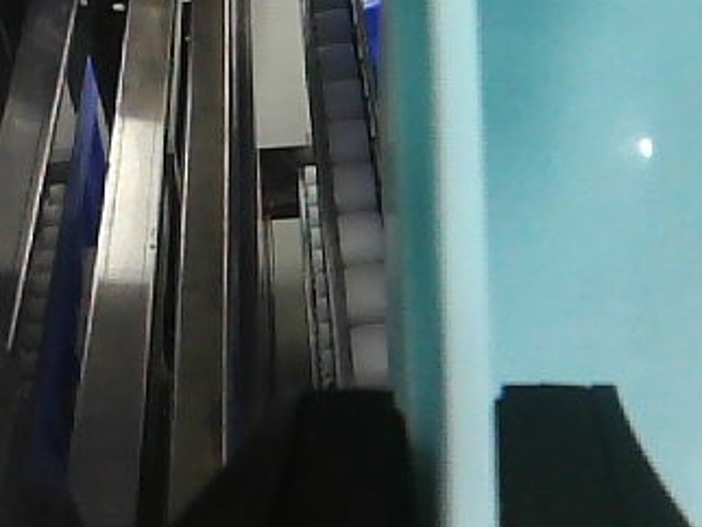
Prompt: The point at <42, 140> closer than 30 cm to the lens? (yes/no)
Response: no

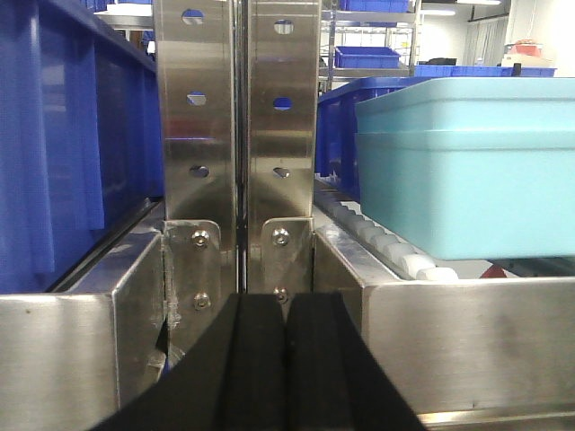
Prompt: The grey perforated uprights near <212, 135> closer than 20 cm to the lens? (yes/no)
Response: no

